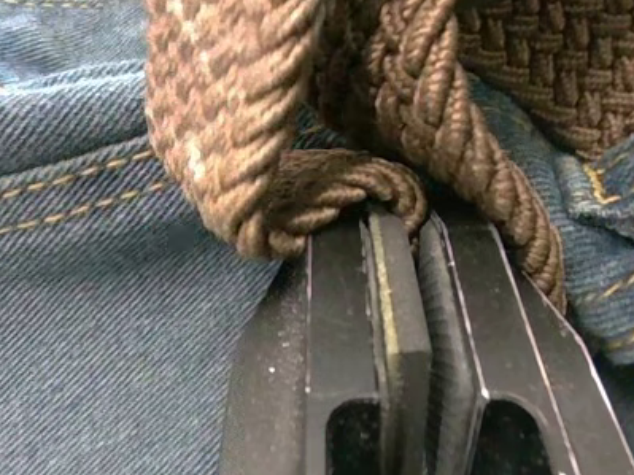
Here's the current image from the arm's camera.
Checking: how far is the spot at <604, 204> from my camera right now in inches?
3.4 inches
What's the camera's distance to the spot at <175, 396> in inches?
3.9 inches
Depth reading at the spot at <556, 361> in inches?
2.4 inches
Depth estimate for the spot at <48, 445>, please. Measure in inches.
3.9 inches
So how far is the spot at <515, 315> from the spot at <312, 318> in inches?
0.8 inches
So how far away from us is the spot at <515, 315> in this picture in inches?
2.6 inches
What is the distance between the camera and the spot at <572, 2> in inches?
3.3 inches
